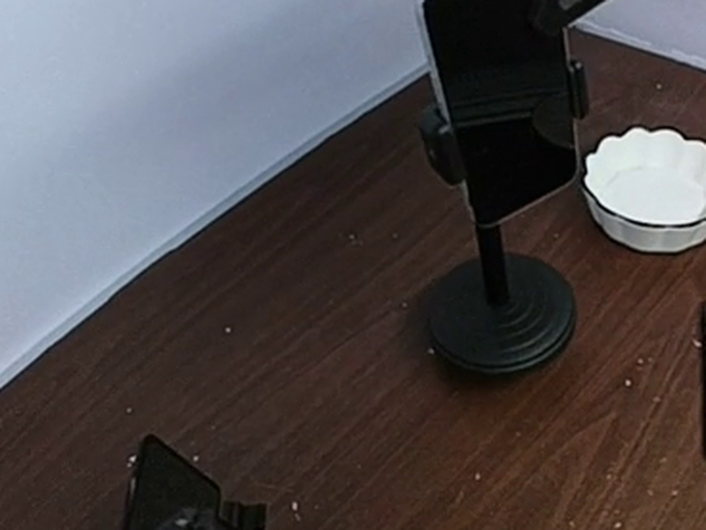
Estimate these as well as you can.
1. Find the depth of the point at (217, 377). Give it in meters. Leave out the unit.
0.523
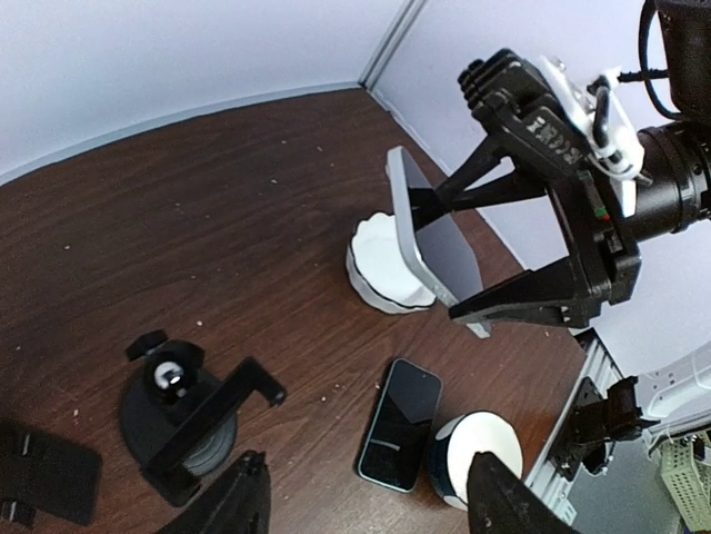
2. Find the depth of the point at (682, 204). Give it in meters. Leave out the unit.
0.136
